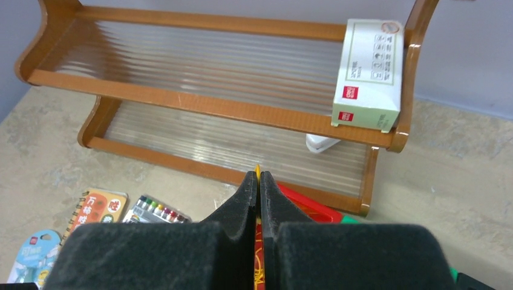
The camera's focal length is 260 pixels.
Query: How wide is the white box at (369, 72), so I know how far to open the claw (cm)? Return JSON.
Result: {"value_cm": 5.5}
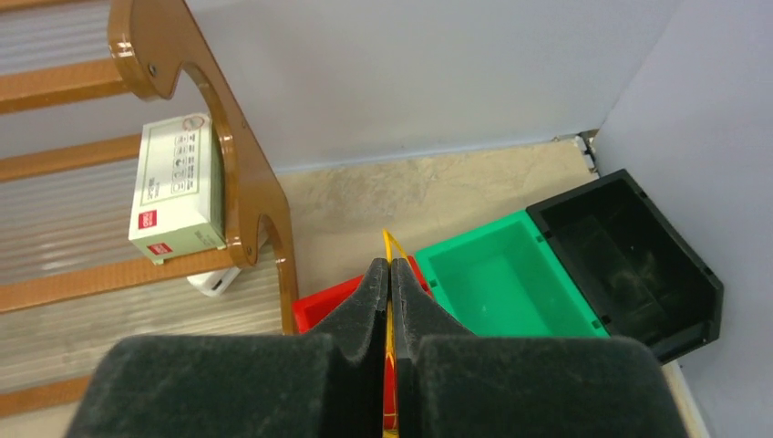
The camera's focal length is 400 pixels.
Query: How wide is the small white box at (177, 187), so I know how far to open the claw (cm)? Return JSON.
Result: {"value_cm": 6.0}
